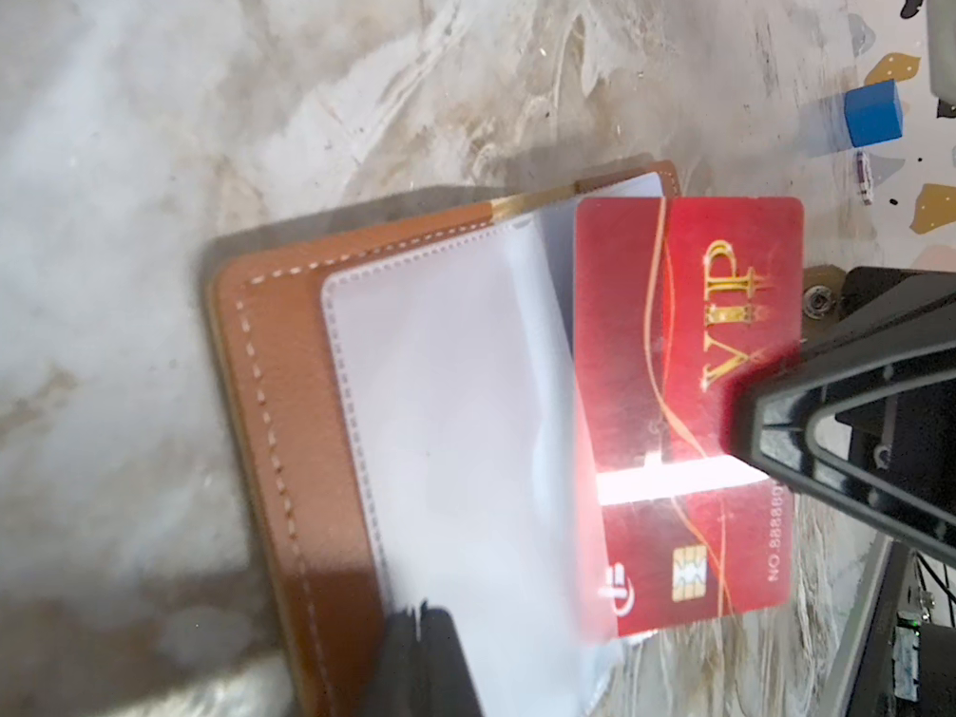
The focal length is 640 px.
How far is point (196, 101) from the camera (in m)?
0.09
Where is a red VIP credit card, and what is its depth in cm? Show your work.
Location: (684, 266)
Endpoints: (688, 198), (688, 622)
Apparent span = 622 - 198 = 424 px
Physical span ≈ 8.6 cm
Distance from the camera = focal length · physical span / apparent span = 640 · 8.6 / 424 = 13.0 cm
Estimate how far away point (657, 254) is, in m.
0.13
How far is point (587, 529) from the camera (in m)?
0.13
